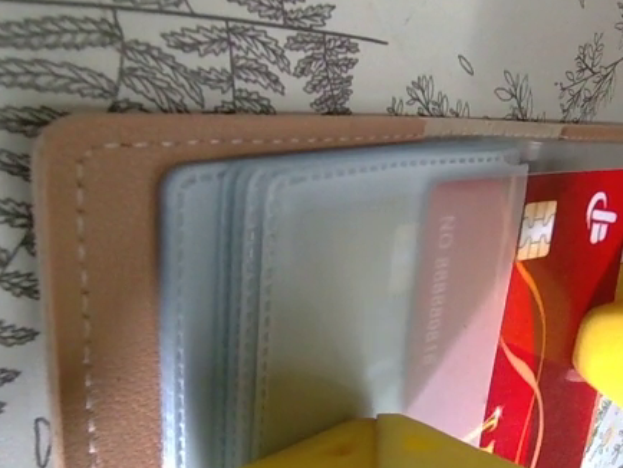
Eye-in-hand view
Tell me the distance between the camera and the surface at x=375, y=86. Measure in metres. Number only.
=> 0.087
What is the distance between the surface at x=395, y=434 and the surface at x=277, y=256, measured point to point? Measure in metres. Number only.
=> 0.033
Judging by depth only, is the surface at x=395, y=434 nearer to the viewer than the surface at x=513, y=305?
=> yep
